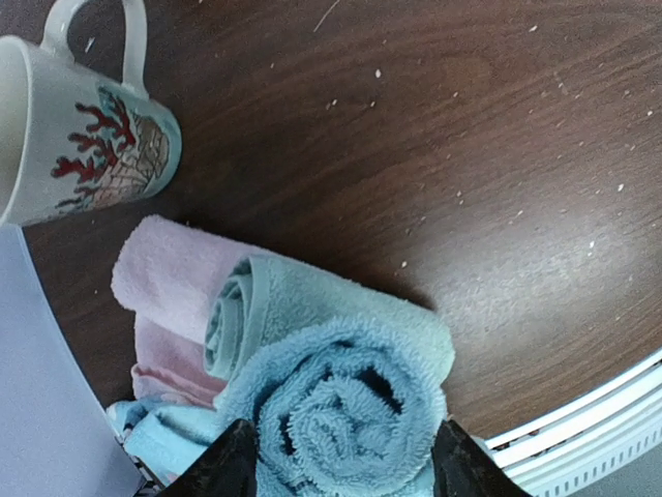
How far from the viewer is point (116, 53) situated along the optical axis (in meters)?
0.22

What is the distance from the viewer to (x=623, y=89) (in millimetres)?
182

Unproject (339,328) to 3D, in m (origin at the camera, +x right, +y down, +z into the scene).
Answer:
(0.000, 0.024, 0.120)

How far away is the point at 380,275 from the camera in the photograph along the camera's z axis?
0.23 m

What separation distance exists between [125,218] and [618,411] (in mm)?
461

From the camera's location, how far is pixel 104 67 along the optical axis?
0.22 meters

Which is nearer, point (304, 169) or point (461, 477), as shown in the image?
point (461, 477)

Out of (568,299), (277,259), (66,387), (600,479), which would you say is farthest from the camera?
(66,387)

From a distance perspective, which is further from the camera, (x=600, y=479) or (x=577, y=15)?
(x=600, y=479)

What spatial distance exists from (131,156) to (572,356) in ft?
1.10

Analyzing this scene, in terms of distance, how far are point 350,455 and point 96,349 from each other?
0.953ft

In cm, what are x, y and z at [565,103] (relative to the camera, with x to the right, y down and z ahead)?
(15.8, -10.9, 19.2)

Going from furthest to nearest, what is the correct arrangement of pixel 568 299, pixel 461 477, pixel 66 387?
pixel 66 387 > pixel 568 299 > pixel 461 477

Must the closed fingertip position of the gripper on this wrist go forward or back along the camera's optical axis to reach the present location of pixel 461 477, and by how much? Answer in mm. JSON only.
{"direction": "back", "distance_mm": 30}

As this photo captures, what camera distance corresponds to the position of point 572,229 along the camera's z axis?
20.8 cm

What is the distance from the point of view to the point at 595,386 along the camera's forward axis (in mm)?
227

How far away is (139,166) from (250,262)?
0.10m

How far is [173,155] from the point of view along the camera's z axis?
0.711ft

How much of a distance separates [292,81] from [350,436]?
20.9 cm

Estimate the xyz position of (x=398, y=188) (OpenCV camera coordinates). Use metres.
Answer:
(0.038, -0.045, 0.217)

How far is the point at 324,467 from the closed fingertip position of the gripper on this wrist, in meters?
0.02

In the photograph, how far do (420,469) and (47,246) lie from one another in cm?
36.2

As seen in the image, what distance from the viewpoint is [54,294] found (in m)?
0.27

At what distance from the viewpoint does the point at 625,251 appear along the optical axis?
205 mm

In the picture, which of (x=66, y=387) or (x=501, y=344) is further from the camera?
(x=66, y=387)

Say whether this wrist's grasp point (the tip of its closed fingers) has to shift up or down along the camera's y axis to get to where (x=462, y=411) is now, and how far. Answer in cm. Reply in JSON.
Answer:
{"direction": "down", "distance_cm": 6.6}

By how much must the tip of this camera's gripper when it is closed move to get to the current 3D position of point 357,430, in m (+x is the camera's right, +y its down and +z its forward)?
(0.005, 0.006, 0.017)
